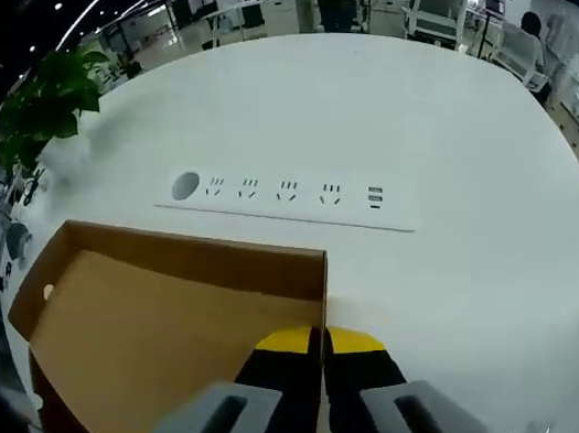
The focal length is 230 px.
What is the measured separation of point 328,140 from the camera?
259 mm

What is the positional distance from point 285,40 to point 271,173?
521 millimetres

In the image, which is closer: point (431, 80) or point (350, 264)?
point (350, 264)

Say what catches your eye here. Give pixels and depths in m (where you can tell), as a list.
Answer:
- recessed socket strip (295, 191): 0.228 m
- table (405, 108): 0.275 m
- green plant (46, 108)
- box (150, 328): 0.154 m

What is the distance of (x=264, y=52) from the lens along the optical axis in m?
0.47

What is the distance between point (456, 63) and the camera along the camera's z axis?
1.206ft

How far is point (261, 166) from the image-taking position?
253 millimetres

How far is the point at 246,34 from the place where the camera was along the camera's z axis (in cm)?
301.4

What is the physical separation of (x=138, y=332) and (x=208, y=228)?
124mm

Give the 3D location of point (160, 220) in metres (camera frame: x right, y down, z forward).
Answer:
(-0.151, 0.004, 0.242)

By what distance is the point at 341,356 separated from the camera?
78mm

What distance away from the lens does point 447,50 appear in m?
0.42

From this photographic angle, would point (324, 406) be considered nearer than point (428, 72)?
Yes

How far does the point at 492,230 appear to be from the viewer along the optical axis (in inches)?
6.56

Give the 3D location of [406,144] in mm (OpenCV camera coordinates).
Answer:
(134, -85, 238)

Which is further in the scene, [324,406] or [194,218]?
[194,218]

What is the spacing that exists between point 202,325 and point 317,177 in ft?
0.56

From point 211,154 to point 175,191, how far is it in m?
0.07
